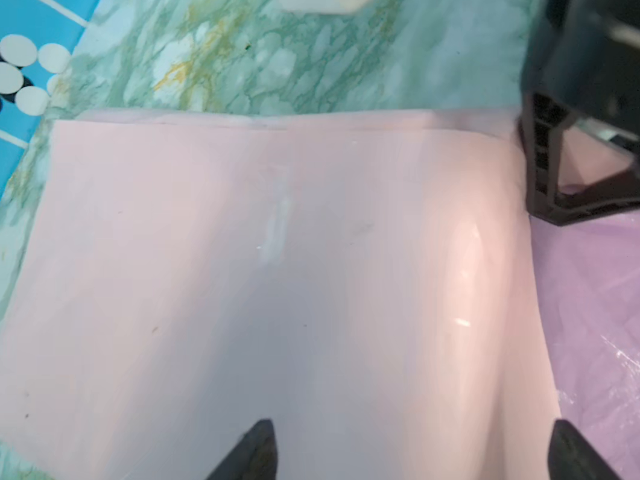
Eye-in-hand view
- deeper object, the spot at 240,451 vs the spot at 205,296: the spot at 205,296
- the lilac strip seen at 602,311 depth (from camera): 0.147 m
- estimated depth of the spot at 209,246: 0.167 m
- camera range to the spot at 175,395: 0.156 m
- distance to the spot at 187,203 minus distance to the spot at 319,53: -0.074 m
